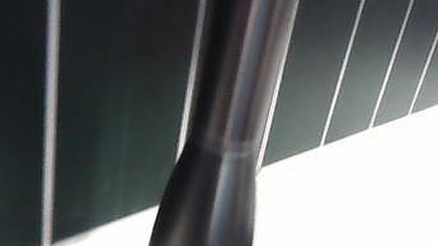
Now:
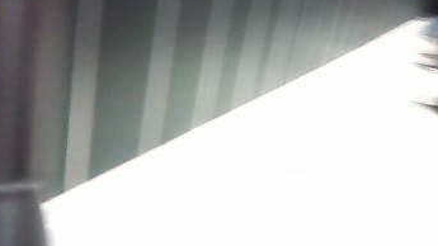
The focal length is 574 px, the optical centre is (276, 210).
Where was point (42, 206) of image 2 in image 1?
[256, 172]
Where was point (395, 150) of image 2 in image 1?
out of view
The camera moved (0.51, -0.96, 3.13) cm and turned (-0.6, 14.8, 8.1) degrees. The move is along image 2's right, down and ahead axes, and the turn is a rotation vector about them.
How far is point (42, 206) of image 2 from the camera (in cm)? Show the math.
Same point in image 1: (256, 172)
Lens distortion: small
Corrected for the turn = (256, 172) rotated by (0.6, -14.8, -8.1) degrees = (97, 178)
Disparity in x = 97 - 42 = 55 px
Pixels from centre = 97 - 276 = -179 px
Depth = (focal length * move right - pixels from centre * move ahead) / disparity = (574 * 0.51 - (-179) * 3.13) / 55 = (292.74 - (-560.27)) / 55 = 853.01 / 55 = 15.5 cm
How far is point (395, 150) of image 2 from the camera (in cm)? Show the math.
Same point in image 1: out of view, so can't triangulate
Estimated depth ≈ 72.1 cm
